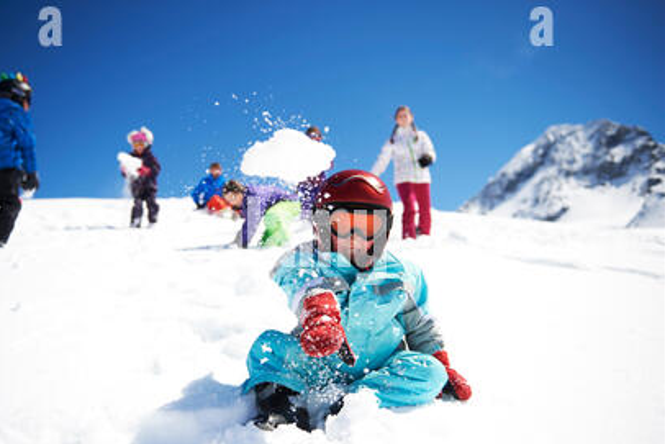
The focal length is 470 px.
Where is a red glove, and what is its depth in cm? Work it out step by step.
Position in the image: (323, 328)
Edge pixels: (312, 294), (348, 364)
Apparent size = √((348 - 312)² + (364 - 294)²) = 79 px
Physical size ≈ 18.2 cm
Depth = focal length × physical size / apparent size = 470 × 18.2 / 79 = 108.3 cm
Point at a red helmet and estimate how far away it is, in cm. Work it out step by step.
Position in the image: (354, 200)
Edge pixels: (344, 171), (366, 269)
Apparent size = √((366 - 344)² + (269 - 171)²) = 100 px
Physical size ≈ 29.3 cm
Depth = focal length × physical size / apparent size = 470 × 29.3 / 100 = 137.7 cm
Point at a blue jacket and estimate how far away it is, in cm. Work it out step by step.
Position in the image: (366, 302)
Edge pixels: (282, 258), (441, 344)
Apparent size = √((441 - 282)² + (344 - 258)²) = 181 px
Physical size ≈ 52.0 cm
Depth = focal length × physical size / apparent size = 470 × 52.0 / 181 = 135.0 cm
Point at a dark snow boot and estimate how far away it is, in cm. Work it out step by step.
Position in the image: (279, 408)
Edge pixels: (254, 390), (310, 428)
Apparent size = √((310 - 254)² + (428 - 390)²) = 68 px
Physical size ≈ 17.6 cm
Depth = focal length × physical size / apparent size = 470 × 17.6 / 68 = 121.6 cm
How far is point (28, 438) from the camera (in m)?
1.012
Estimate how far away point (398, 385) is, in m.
1.255
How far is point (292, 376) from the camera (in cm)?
130.6
